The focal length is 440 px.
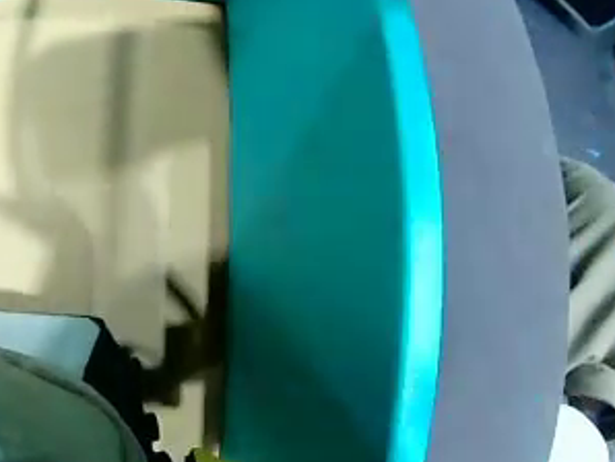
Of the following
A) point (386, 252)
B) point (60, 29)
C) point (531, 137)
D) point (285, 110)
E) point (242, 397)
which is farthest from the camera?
point (531, 137)

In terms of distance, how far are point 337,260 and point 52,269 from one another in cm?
13.6

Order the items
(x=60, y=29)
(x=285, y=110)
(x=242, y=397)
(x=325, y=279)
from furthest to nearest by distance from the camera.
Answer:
(x=60, y=29) → (x=242, y=397) → (x=285, y=110) → (x=325, y=279)

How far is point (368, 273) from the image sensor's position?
0.089m

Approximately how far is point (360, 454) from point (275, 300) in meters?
0.067

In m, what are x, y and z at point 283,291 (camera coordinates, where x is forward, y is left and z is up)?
(0.133, 0.007, -0.019)

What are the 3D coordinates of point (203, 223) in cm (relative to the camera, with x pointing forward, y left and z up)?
(19.9, 4.8, 0.4)

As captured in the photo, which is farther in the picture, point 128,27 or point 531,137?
point 531,137

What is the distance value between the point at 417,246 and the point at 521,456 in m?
0.297

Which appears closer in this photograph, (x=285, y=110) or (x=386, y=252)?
(x=386, y=252)

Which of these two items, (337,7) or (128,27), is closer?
(337,7)

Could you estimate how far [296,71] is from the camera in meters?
0.130

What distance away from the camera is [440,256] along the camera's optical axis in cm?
7.7

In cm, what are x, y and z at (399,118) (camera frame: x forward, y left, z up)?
(8.0, -1.8, 2.1)

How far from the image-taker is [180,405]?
18.2 centimetres

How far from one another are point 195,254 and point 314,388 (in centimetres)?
10.9

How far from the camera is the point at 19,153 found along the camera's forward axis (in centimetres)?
16.9

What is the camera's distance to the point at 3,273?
0.518ft

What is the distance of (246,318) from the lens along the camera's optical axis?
169mm

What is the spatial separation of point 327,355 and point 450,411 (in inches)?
7.40

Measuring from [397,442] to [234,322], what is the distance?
4.90 inches

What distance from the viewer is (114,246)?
0.181 m

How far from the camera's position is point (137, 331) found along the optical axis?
0.589 ft
